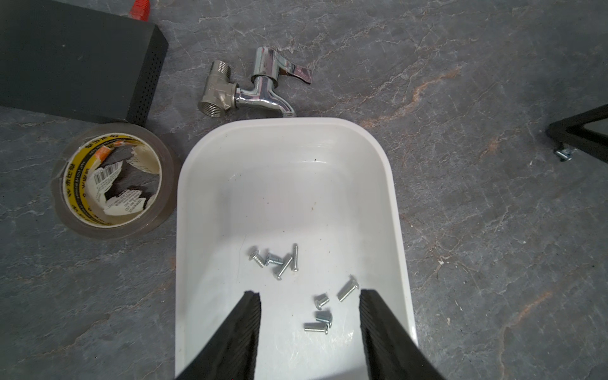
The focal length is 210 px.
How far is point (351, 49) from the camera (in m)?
0.265
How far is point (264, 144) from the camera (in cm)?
19.0
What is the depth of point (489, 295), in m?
0.230
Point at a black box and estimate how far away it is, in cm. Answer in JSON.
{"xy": [81, 58], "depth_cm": 19.8}
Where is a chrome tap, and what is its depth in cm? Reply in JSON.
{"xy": [224, 95], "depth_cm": 21.2}
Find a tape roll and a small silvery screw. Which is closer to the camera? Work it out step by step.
Tape roll: pixel (81, 214), depth: about 18.3 cm
Small silvery screw: pixel (290, 257), depth: about 21.0 cm
Depths: 18.3 < 21.0
Closer to the camera: tape roll
